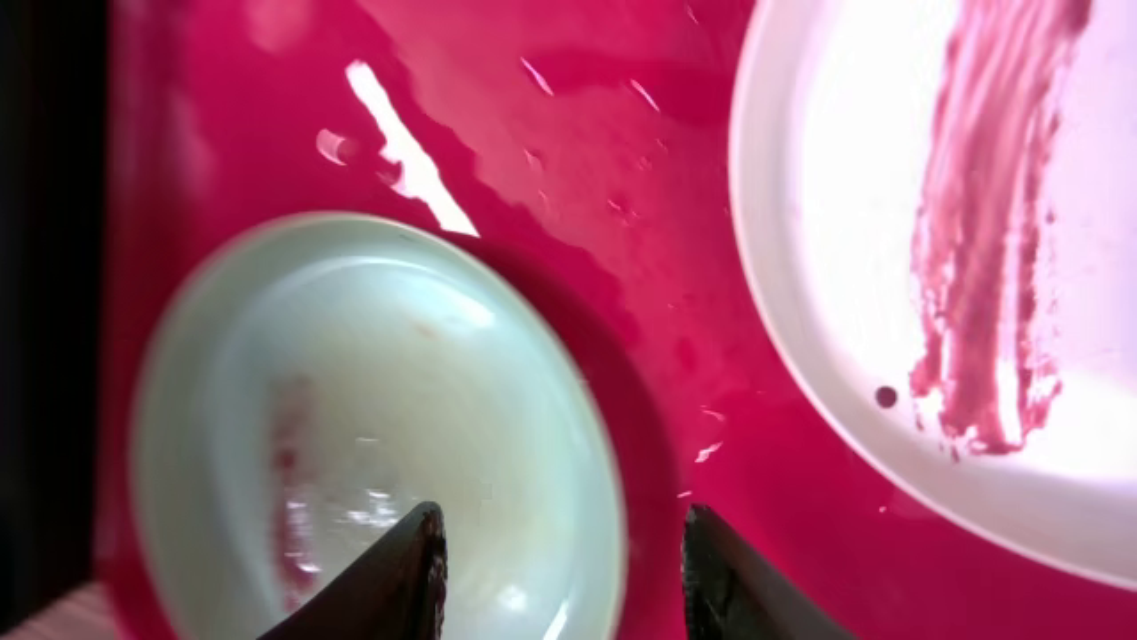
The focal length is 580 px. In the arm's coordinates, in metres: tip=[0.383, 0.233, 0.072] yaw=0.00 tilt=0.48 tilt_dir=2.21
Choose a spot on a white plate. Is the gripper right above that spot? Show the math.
White plate: pixel (338, 303)
Going straight down, the gripper lands at: (643, 423)
Error right in the image: about -0.108 m
Error up in the image: about 0.035 m
Image right, in the arm's axes = (cos(yaw), sin(yaw)) = (cos(0.00), sin(0.00)) = (1.000, 0.000)
Image up, in the arm's axes = (-sin(yaw), cos(yaw)) = (0.000, 1.000)
Move = error right * image right + error up * image up = -0.108 * (1.000, 0.000) + 0.035 * (0.000, 1.000) = (-0.108, 0.035) m
New position = tip + move = (0.383, 0.233) + (-0.108, 0.035) = (0.275, 0.268) m
Length of the move = sqrt((-0.108)^2 + 0.035^2) = 0.114 m
Lined up (within 0.02 m)? 0.114 >= 0.02, so no
